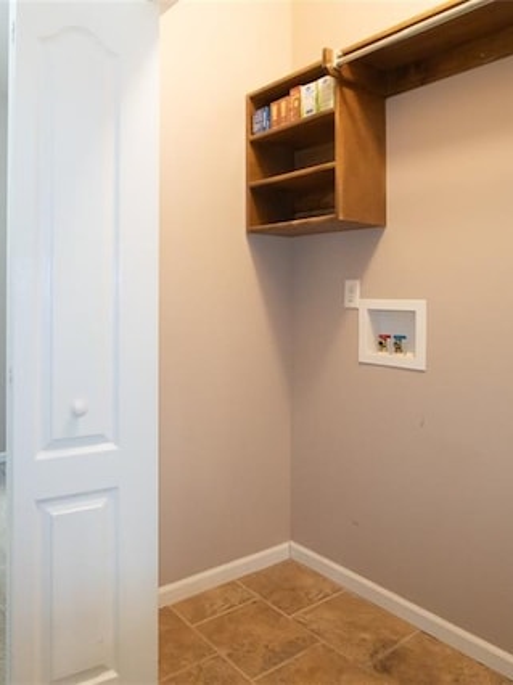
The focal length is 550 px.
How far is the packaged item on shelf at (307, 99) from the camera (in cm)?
207.8
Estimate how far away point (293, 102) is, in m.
2.148
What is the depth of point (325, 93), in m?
2.017
